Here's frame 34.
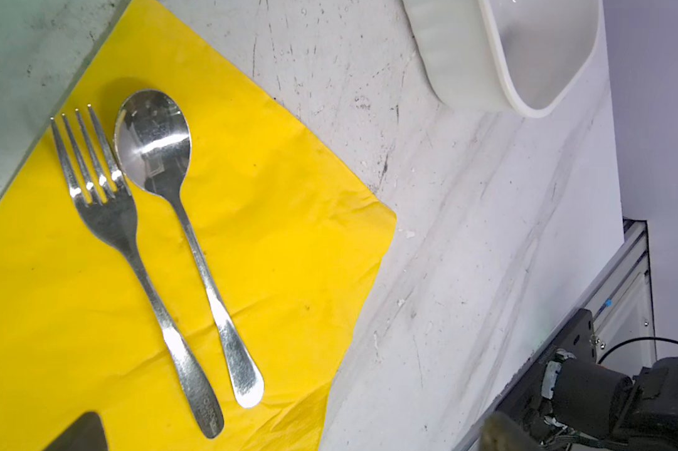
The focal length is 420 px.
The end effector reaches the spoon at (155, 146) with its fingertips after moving 6.1 centimetres to the left, 2.3 centimetres up and 11.7 centimetres forward.
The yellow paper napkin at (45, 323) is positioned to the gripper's left.
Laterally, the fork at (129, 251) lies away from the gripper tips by 7.4 centimetres to the left.
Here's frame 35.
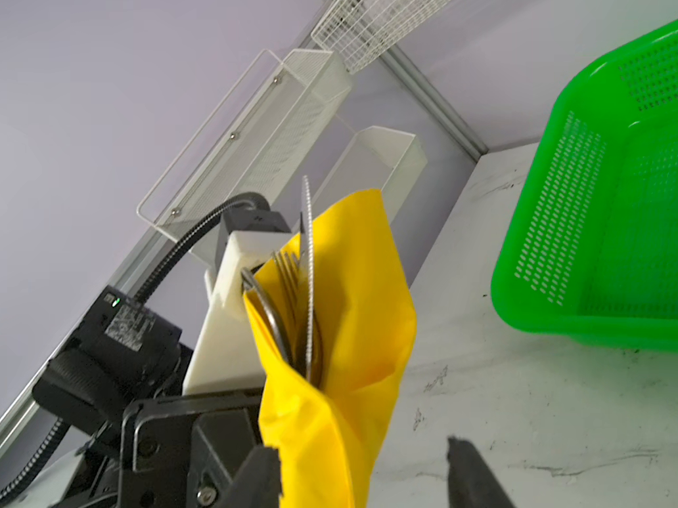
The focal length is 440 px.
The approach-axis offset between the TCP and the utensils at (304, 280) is 6.7 centimetres.
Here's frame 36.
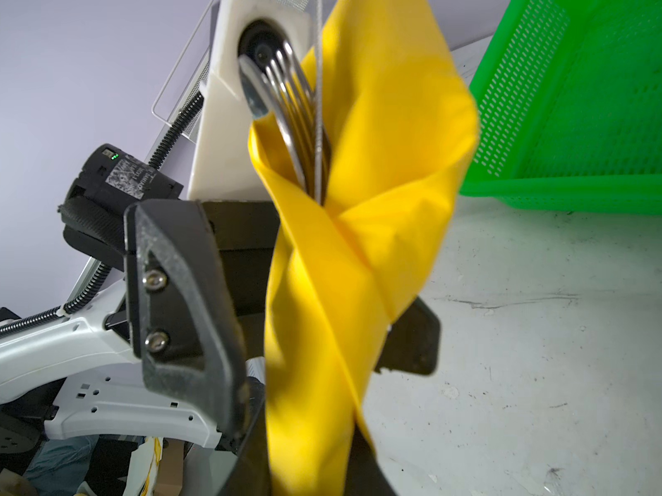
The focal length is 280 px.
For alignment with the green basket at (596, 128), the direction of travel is right.
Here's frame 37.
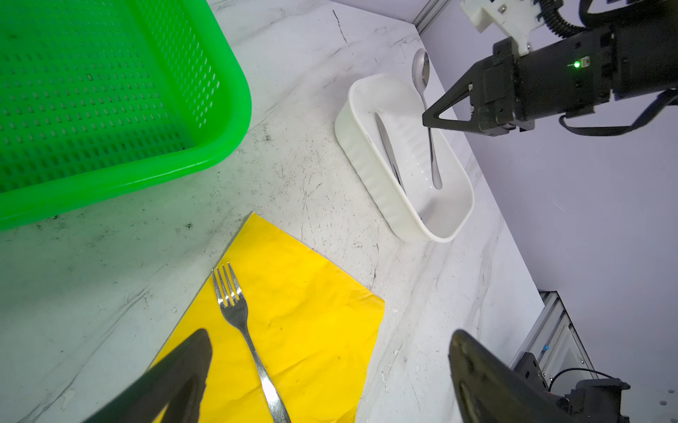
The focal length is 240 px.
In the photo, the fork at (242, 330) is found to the left of the gripper.
